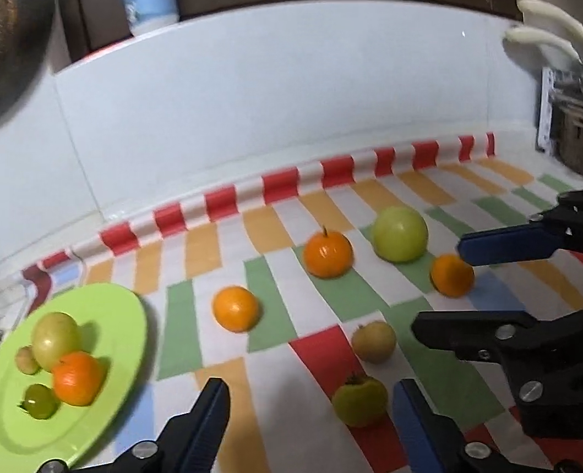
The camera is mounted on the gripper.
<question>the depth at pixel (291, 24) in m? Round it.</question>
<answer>0.35</answer>
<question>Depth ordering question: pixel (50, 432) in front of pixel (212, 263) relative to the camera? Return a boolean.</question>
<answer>true</answer>
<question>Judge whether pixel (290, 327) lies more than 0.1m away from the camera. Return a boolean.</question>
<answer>true</answer>
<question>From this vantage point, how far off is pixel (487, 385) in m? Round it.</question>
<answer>0.16</answer>
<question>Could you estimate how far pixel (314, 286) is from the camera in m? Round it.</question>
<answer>0.27</answer>
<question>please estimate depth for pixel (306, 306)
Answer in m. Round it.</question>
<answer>0.25</answer>
